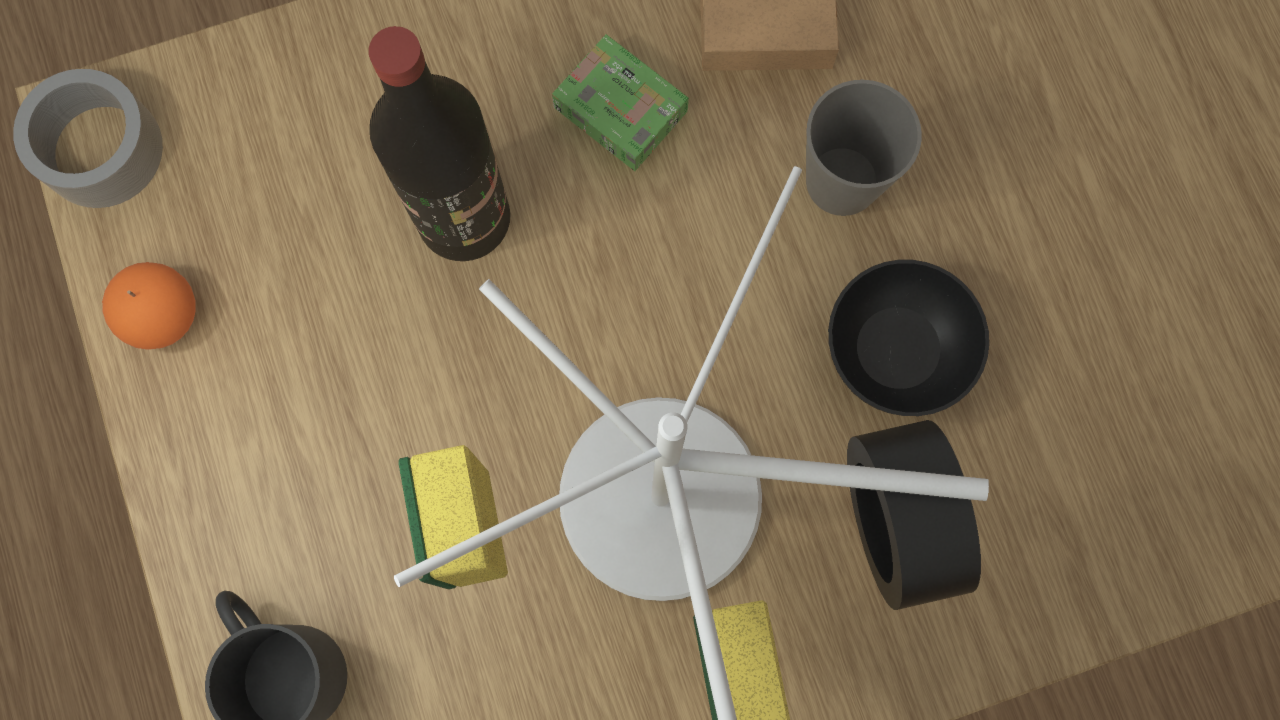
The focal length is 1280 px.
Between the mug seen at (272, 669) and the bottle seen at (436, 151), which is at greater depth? mug
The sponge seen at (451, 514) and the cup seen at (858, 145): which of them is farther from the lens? cup
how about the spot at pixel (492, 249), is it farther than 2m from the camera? No.
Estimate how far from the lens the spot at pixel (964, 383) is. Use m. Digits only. 0.975
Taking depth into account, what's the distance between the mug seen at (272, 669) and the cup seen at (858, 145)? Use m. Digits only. 0.610
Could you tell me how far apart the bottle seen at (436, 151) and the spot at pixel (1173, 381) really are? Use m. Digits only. 0.600
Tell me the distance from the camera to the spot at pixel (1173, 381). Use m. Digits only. 1.007
